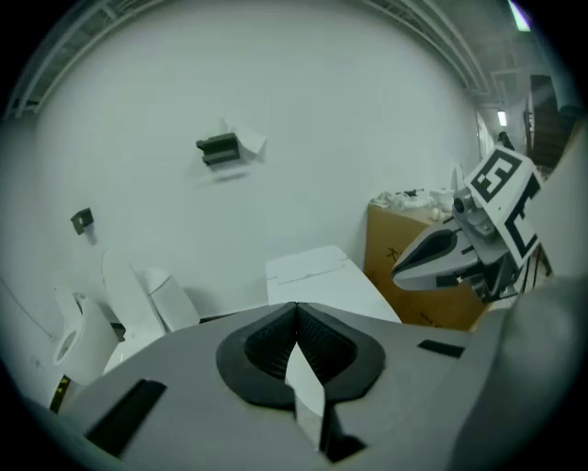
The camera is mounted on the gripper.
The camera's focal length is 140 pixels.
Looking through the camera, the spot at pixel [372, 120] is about 66.5 cm away.
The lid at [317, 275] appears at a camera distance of 58.5 cm.
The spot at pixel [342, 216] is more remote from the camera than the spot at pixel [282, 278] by 25.8 cm.
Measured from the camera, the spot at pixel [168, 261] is 65.1 cm away.
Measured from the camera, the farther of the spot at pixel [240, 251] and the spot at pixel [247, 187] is the spot at pixel [240, 251].
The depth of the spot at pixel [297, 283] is 55.5 cm.
